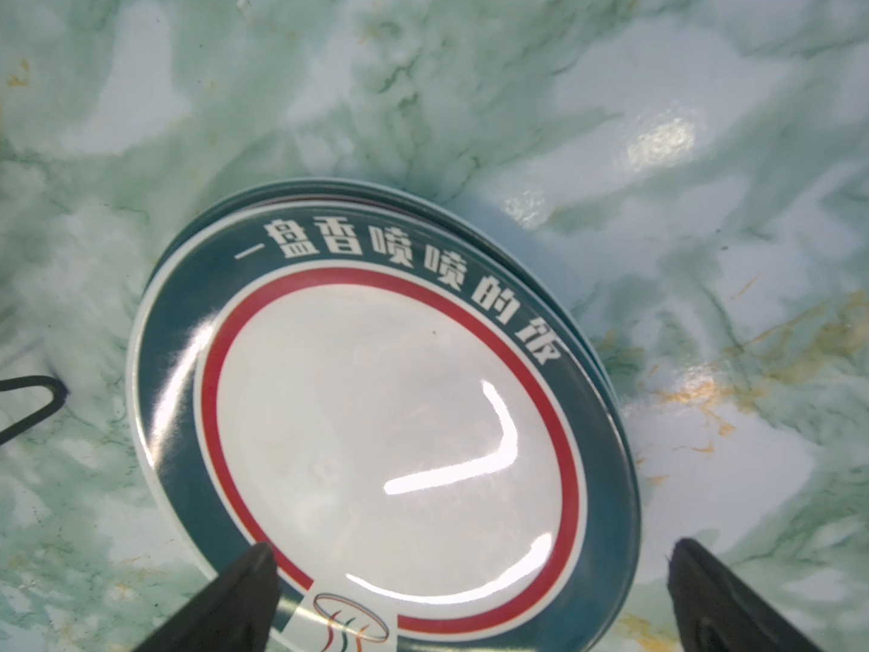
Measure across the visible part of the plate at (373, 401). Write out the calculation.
Actual size ≈ 17.5 cm
Edge pixels: (172, 245), (600, 635)
Size in pixels = √((600 − 172)² + (635 − 245)²) = 579 px
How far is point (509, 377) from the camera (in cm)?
11.8
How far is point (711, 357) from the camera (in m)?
0.117
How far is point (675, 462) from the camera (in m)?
0.131
